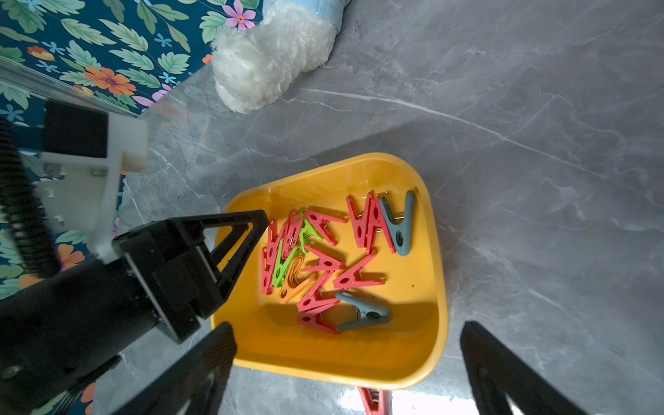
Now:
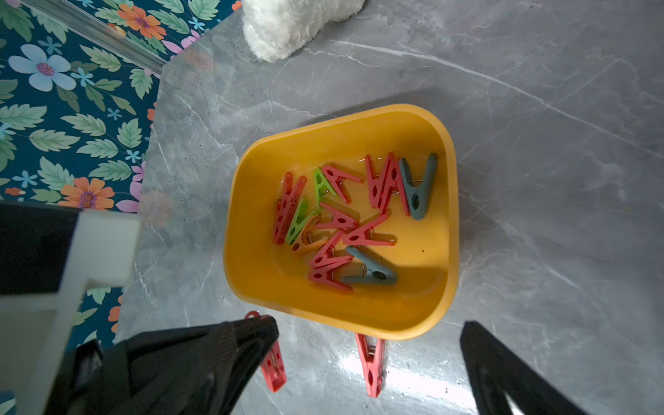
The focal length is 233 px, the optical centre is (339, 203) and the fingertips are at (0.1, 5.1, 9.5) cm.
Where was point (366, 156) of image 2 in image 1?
[347, 197]
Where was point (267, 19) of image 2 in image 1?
[239, 83]
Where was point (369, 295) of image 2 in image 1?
[365, 338]
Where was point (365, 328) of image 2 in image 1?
[367, 380]
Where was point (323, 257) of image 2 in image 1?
[311, 299]
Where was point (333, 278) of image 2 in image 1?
[323, 321]
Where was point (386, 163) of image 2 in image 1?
[367, 202]
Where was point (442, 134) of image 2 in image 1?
[413, 175]
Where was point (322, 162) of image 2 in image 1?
[305, 206]
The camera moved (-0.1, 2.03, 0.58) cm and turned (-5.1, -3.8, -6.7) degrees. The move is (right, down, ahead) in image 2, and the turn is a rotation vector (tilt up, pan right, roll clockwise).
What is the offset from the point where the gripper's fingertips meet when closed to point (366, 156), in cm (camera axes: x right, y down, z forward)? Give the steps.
Same point in image 1: (347, 197)
Lens distortion: small, but non-square pixels can throw off triangulation
Estimated depth ≈ 25.2 cm
Right of the camera ≈ 2.9 cm
Down from the camera ≈ -4.7 cm
Offset = (right, down, depth) − fingertips = (2.9, -4.7, 25.2) − (0.1, 5.1, 9.5) = (2.8, -9.8, 15.7) cm
Is that point where the fingertips would close? no
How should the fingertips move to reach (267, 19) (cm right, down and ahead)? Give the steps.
Same point in image 1: (239, 83)
Lens distortion: small, but non-square pixels can throw off triangulation
Estimated depth ≈ 21.3 cm
Right of the camera ≈ -6.7 cm
Down from the camera ≈ -15.7 cm
Offset = (right, down, depth) − fingertips = (-6.7, -15.7, 21.3) − (0.1, 5.1, 9.5) = (-6.8, -20.8, 11.8) cm
Is that point where the fingertips would close? no
